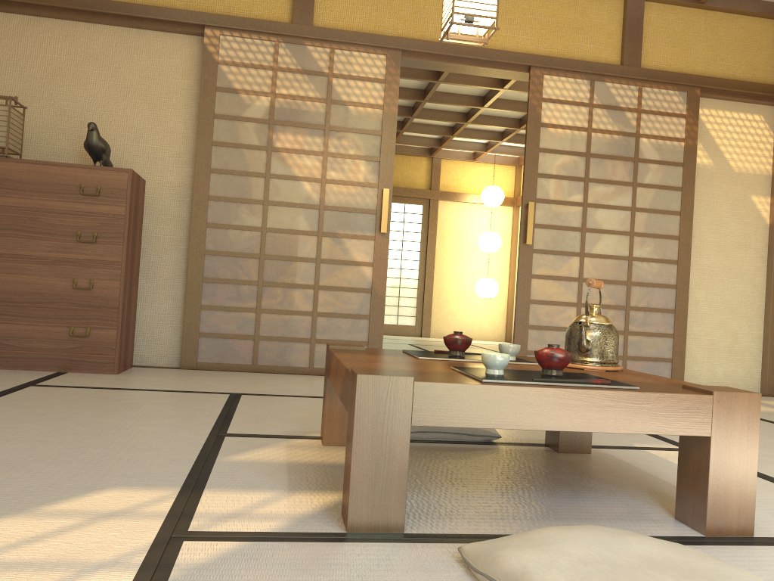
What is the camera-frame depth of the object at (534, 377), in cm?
175.9
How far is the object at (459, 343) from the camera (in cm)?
229.6
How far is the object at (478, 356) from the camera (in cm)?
231.4
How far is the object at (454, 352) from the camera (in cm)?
243.1
